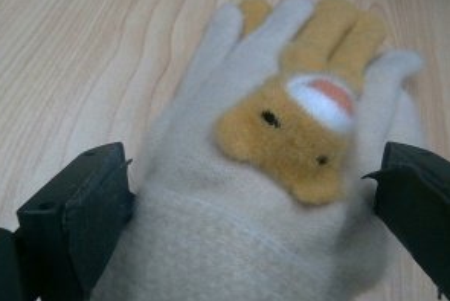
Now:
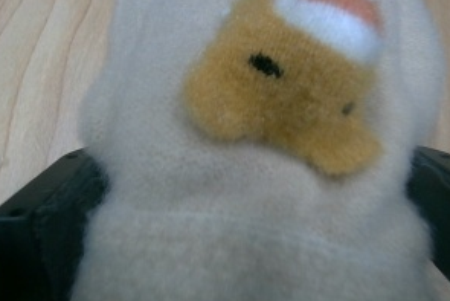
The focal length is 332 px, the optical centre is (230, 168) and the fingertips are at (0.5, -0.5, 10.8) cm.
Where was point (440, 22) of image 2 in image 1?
[431, 109]
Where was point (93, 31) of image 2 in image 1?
[170, 84]
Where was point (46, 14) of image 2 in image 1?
[134, 67]
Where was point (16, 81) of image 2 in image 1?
[110, 115]
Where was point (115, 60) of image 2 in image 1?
[181, 97]
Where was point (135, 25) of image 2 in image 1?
[201, 77]
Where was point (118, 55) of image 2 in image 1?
[184, 95]
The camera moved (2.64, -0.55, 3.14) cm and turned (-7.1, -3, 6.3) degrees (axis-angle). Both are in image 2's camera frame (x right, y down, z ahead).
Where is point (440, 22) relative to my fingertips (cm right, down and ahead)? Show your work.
Match in image 1: (431, 109)
Lens distortion: small, but the point shifts too little to triangulate reliably
Depth ≈ 13.0 cm
Right of the camera = (x - centre x) × depth / focal length = (440 - 230) × 13.0 / 332 = 8.2 cm
Down from the camera = (y - centre y) × depth / focal length = (22 - 168) × 13.0 / 332 = -5.7 cm
From the fingertips = (right, down, depth) - fingertips = (8.2, -5.7, 13.0) - (0.5, -0.5, 10.8) = (7.7, -5.2, 2.2) cm
Would closing now pinch that exact spot? no
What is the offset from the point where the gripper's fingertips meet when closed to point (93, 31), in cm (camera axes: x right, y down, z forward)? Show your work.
Match in image 1: (170, 84)
Lens distortion: small
Without the rotation = (170, 84) rotated by (7.1, 3, -6.3) degrees = (174, 46)
Disparity in x = 174 - 93 = 81 px
Pixels from centre = 174 - 230 = -56 px
Depth = (focal length × move right - pixels from centre × move ahead) / disparity = (332 × 2.64 - (-56) × 3.14) / 81 = (876.48 - (-175.84)) / 81 = 1052.32 / 81 = 13.0 cm
Right of the camera = (x - centre x) × depth / focal length = (93 - 230) × 13.0 / 332 = -5.4 cm
Down from the camera = (y - centre y) × depth / focal length = (31 - 168) × 13.0 / 332 = -5.4 cm
From the fingertips = (right, down, depth) - fingertips = (-5.4, -5.4, 13.0) - (0.5, -0.5, 10.8) = (-5.9, -4.9, 2.2) cm
Would closing now pinch that exact spot? no
